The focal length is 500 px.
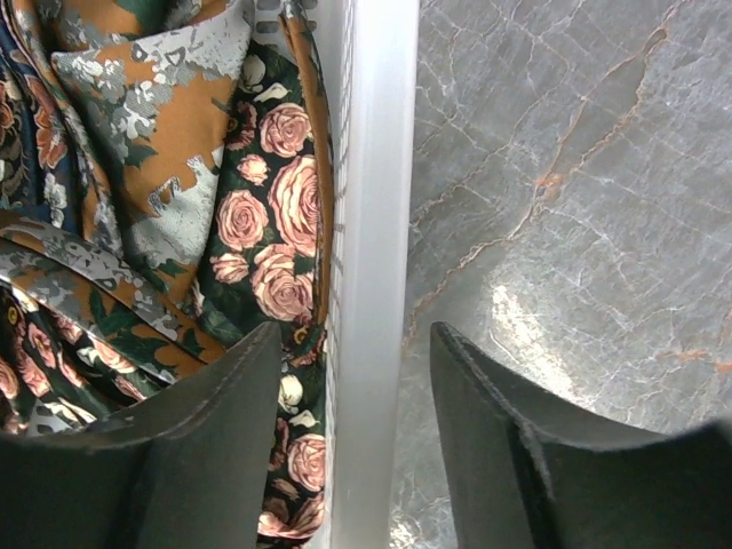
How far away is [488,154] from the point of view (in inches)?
8.01

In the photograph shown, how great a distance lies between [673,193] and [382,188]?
0.482 feet

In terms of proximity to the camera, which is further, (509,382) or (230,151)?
(230,151)

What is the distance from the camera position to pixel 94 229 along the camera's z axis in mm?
187

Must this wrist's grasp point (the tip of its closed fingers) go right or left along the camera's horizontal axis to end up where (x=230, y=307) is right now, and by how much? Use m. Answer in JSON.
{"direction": "left", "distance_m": 0.053}

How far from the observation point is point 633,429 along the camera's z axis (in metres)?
0.072

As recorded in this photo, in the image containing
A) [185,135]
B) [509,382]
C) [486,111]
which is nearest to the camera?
[509,382]

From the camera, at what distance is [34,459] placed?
0.132 feet

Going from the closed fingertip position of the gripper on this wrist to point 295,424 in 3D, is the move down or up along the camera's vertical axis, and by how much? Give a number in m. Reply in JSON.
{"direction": "down", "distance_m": 0.043}

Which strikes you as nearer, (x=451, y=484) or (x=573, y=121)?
(x=451, y=484)

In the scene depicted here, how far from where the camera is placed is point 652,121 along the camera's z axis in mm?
193

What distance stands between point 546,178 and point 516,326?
2.43 inches

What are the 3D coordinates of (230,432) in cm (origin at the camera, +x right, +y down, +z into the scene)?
(-2.4, 2.8, 8.7)

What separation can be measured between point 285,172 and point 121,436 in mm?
144

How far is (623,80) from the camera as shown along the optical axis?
0.635 ft

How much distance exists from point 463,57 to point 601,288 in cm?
10.9

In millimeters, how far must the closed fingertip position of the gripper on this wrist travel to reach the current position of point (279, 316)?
64

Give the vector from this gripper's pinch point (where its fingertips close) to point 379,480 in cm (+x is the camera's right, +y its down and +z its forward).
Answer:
(0.6, 3.0, -3.6)

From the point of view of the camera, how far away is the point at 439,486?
0.719ft

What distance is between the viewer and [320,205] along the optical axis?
194 millimetres

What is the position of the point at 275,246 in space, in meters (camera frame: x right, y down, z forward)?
(-0.037, -0.011, 0.201)

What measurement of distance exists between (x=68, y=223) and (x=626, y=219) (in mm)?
218

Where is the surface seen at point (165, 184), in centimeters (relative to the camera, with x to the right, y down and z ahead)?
(-7.7, -3.4, 18.8)

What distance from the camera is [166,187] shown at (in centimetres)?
18.9

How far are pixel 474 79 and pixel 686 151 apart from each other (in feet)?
0.286

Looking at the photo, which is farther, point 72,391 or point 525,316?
point 525,316

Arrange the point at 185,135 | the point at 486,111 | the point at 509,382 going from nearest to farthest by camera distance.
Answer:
the point at 509,382
the point at 185,135
the point at 486,111
